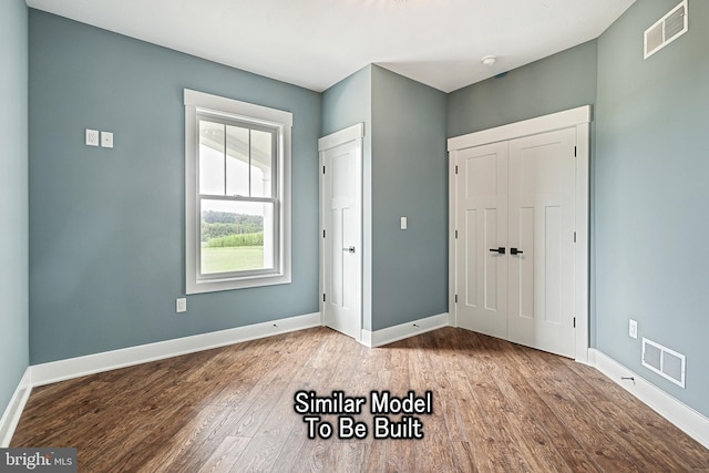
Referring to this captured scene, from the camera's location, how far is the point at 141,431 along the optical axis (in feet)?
6.41

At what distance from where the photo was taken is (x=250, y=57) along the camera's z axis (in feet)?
10.6

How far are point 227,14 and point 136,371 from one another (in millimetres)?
2810

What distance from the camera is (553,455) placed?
1747 millimetres

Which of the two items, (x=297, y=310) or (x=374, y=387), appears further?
(x=297, y=310)

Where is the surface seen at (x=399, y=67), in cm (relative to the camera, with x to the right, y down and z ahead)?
(44, -165, 343)

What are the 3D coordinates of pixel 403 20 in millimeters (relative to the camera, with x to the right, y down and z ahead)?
(375, -1642, 2672)

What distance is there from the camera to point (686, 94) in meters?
2.02

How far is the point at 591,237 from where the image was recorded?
2920mm

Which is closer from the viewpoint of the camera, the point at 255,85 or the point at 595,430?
the point at 595,430

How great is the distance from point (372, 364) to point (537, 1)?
116 inches

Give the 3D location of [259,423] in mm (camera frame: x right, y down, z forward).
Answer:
(-551, 1088, 2043)

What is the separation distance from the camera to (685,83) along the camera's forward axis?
202 cm

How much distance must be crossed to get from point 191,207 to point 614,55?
12.0 ft

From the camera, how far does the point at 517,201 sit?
341cm

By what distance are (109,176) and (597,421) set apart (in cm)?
380

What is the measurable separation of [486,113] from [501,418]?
2.88 m

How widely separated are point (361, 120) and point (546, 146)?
1.73 metres

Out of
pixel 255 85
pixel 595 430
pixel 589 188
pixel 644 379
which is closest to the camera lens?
pixel 595 430

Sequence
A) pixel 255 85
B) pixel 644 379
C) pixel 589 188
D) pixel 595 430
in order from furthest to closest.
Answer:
pixel 255 85 → pixel 589 188 → pixel 644 379 → pixel 595 430

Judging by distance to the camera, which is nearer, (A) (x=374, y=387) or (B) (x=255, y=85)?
(A) (x=374, y=387)

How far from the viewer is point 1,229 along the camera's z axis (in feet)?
6.09

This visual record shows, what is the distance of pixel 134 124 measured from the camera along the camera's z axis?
9.54 feet
